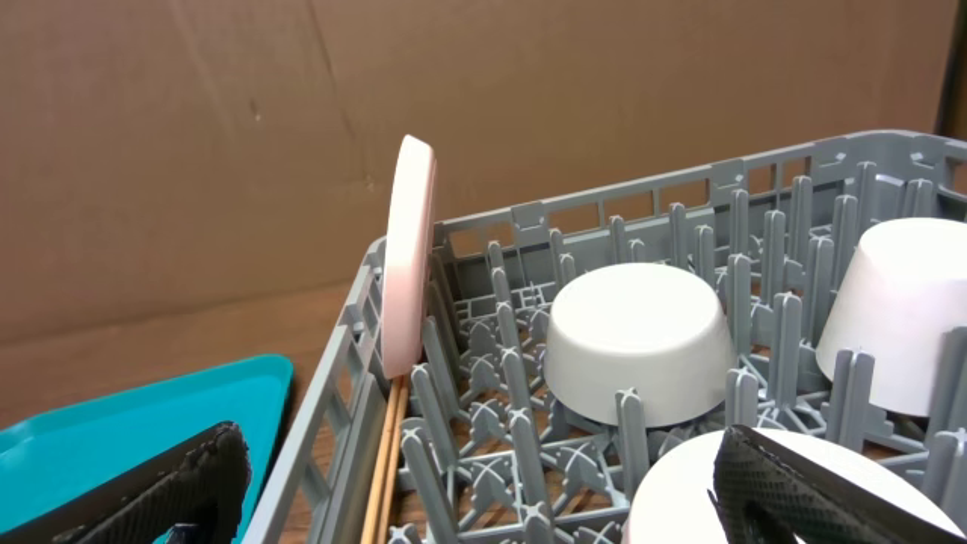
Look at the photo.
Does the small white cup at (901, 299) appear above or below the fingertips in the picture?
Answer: above
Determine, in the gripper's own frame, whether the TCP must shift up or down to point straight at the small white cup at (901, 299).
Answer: down
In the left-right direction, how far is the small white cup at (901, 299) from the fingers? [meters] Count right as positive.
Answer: 0.206
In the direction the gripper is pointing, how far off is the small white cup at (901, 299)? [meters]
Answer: 0.140
